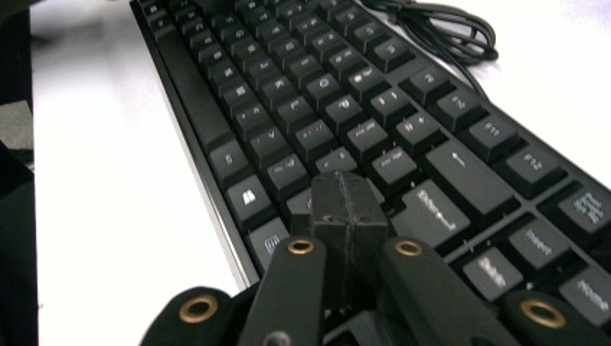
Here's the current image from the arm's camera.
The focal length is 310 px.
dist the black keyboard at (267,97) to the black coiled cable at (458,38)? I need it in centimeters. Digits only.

11.6

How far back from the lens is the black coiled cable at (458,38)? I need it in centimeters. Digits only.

17.9

